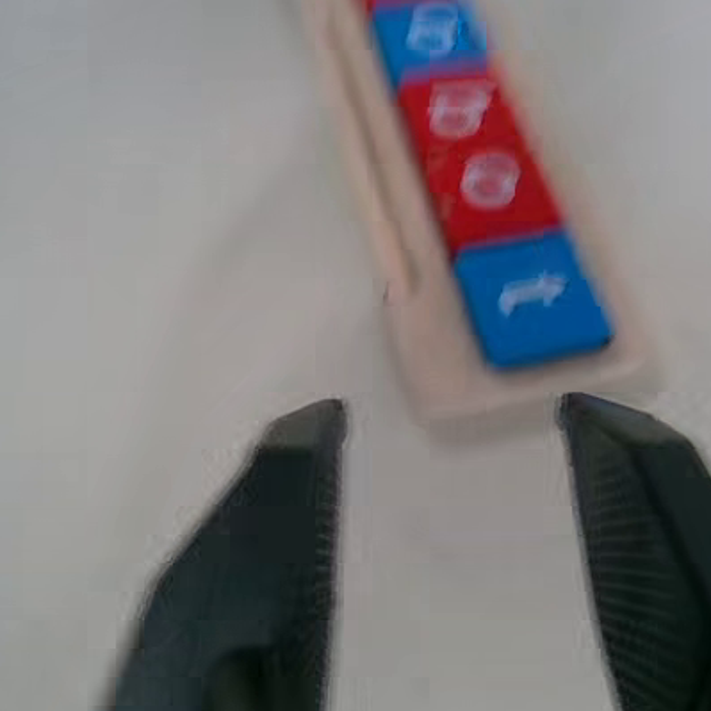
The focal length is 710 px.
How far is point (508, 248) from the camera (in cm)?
16.5
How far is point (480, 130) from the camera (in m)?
0.182
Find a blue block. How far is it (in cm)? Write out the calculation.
Location: (530, 300)
Edges: (471, 319), (587, 280)
Span in pixels = √((587 − 471)² + (319 − 280)²) = 122 px
Physical span ≈ 2.9 cm
Distance from the camera = focal length × physical span ÷ span in pixels = 710 × 2.9 ÷ 122 = 16.9 cm
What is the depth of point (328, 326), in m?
0.176
